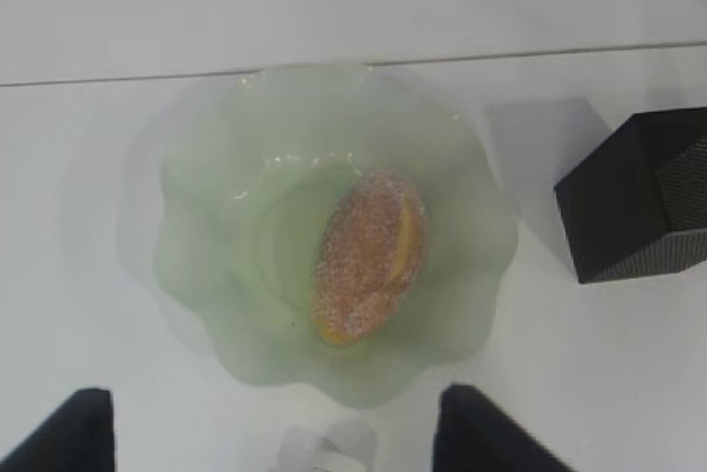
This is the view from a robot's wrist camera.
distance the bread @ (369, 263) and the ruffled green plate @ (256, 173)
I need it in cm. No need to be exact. about 11 centimeters
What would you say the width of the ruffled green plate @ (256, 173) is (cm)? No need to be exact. about 21 centimeters
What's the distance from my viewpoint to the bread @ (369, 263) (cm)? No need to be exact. about 45 centimeters
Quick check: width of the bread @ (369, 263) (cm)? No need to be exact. about 6 centimeters
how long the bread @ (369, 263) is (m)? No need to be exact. about 0.11 meters
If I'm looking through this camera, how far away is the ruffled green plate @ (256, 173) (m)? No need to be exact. about 0.52 meters
